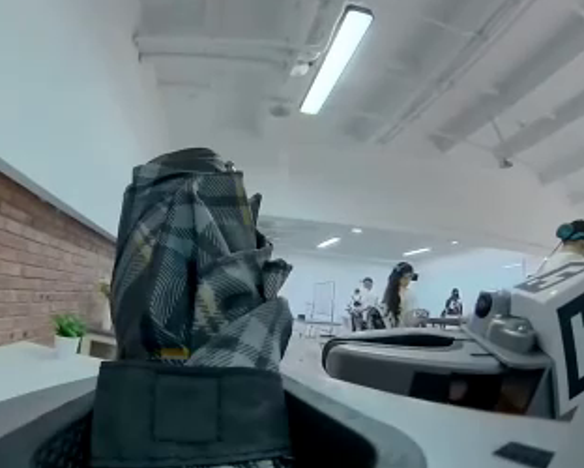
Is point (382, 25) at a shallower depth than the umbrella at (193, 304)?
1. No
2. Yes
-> 1
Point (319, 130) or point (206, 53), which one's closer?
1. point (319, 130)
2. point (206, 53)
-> 2
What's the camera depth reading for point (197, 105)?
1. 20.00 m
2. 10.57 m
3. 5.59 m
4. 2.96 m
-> 4
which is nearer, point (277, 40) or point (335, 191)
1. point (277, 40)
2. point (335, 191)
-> 1
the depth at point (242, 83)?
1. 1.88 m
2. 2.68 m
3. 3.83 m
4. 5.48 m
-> 2
